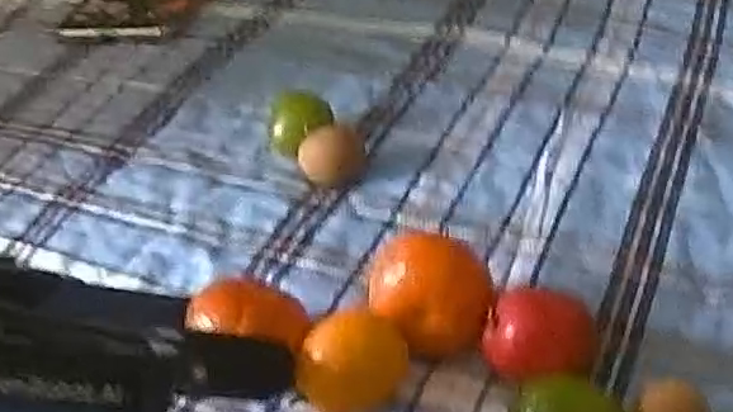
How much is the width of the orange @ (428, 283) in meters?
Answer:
0.043 metres.
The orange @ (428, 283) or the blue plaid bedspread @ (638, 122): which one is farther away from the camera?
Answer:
The blue plaid bedspread.
